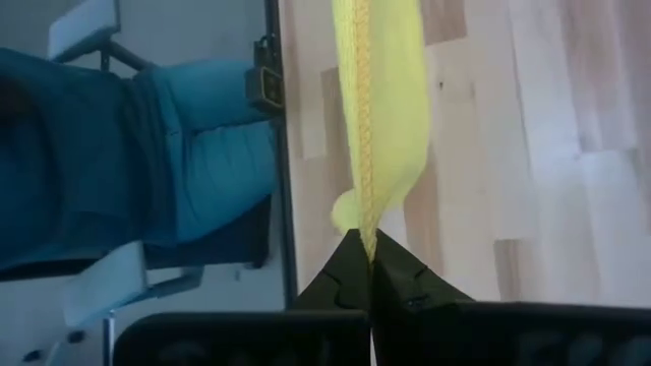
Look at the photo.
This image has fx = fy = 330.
What distance separates the point at (x=531, y=142) from the camera?
a: 339 millimeters
b: 157 millimeters
Answer: a
Relative to the camera, is the point at (x=90, y=103) nearer than the point at (x=186, y=281)?
a: No
b: Yes
Answer: b
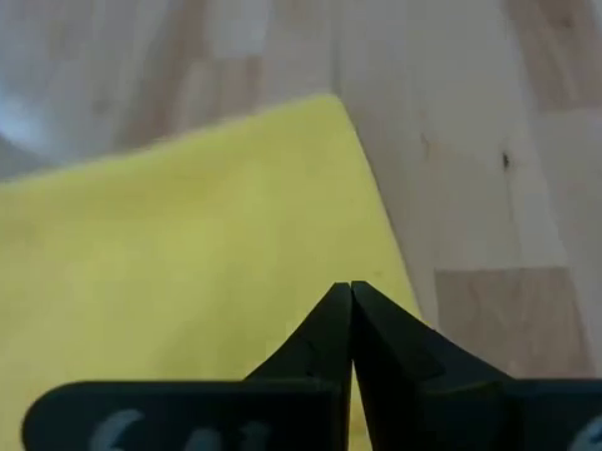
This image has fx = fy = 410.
What distance separates the point at (x=3, y=130) from the camera?
a: 280 millimeters
b: 131 millimeters
c: 62 millimeters
Answer: a
Relative to the camera, is the point at (x=558, y=75) nearer than the point at (x=556, y=263)?
a: Yes
b: No
Answer: b
